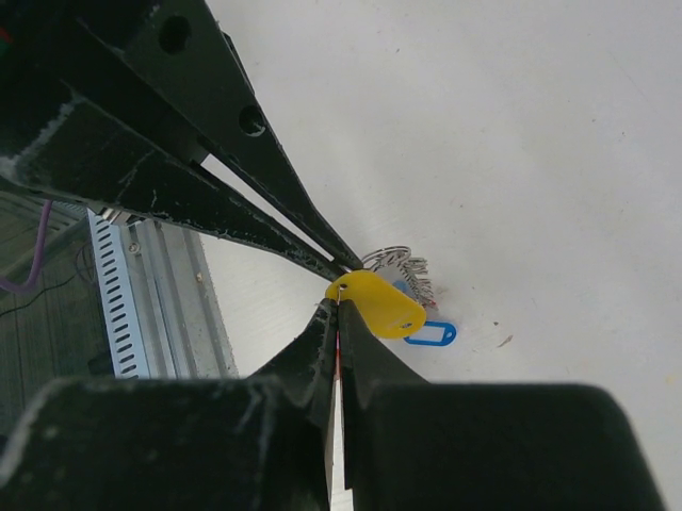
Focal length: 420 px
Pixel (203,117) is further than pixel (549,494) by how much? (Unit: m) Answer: 0.07
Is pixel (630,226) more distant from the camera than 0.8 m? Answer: No
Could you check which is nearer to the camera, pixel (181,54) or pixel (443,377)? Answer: pixel (181,54)
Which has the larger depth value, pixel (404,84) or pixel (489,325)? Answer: pixel (404,84)
